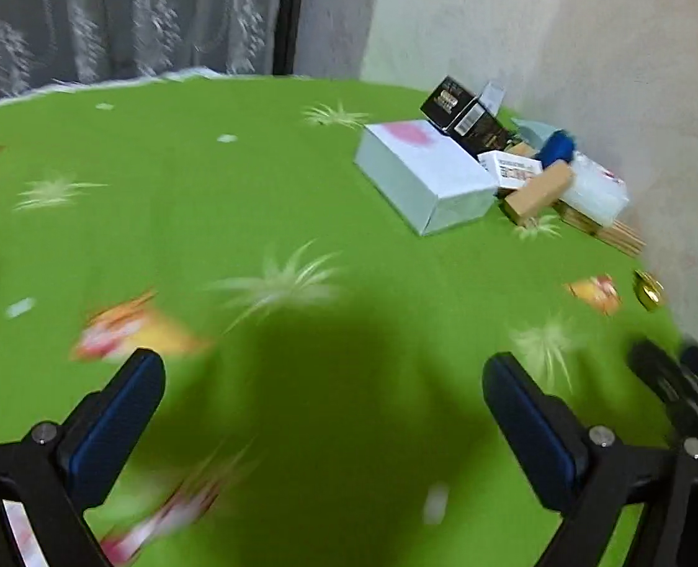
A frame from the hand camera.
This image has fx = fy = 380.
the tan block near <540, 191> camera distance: 27.7 centimeters
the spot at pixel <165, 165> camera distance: 23.7 centimeters
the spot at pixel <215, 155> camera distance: 25.4 centimeters
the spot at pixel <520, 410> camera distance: 8.8 centimeters
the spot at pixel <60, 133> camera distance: 23.8 centimeters
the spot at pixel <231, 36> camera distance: 58.7 centimeters
